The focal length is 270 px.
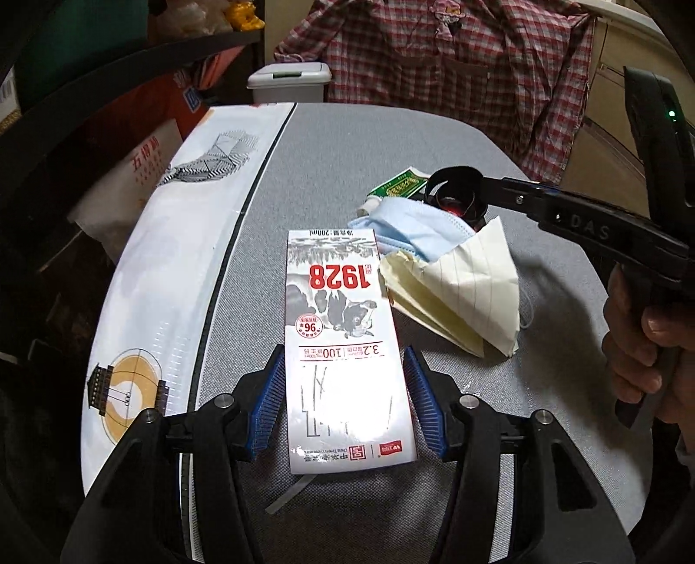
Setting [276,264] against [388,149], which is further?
[388,149]

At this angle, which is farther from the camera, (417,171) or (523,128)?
(523,128)

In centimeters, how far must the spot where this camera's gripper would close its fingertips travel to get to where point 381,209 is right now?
9.8

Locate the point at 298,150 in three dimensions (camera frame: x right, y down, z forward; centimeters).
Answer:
(-5.7, -15.1, 27.4)

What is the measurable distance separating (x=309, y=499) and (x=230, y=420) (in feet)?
0.231

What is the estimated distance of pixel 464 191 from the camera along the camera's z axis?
180mm

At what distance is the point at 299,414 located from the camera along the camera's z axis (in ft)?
0.287

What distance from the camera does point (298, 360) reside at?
100mm

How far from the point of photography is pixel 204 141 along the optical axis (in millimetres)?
273

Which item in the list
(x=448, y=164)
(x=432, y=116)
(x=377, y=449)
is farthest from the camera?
(x=432, y=116)

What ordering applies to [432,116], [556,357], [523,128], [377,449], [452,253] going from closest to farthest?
[377,449]
[452,253]
[556,357]
[432,116]
[523,128]

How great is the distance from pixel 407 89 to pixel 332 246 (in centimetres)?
82.1

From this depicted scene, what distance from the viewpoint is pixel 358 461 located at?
0.079 metres

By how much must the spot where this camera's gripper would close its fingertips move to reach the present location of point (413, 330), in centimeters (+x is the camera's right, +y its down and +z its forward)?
(4.0, -0.6, 2.6)

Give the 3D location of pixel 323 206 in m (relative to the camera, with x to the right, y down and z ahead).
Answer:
(-0.020, -0.063, 0.215)

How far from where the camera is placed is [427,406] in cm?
8.1

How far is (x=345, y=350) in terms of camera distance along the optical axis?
10.3 cm

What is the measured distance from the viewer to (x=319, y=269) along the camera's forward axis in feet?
0.410

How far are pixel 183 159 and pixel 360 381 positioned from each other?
31.0 centimetres

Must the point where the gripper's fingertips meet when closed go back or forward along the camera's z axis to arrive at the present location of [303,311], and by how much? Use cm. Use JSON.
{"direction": "back", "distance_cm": 1.8}

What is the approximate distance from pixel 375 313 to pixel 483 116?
84.2 centimetres

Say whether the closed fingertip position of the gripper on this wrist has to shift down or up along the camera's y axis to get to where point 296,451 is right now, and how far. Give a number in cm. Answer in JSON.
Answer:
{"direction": "down", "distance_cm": 2.4}

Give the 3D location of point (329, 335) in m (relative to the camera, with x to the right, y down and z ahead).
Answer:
(-0.008, 0.021, 0.107)

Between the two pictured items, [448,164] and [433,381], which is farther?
[448,164]

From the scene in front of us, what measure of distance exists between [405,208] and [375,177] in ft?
0.327

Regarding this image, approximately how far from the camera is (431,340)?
15.3 cm

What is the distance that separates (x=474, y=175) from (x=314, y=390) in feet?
0.578
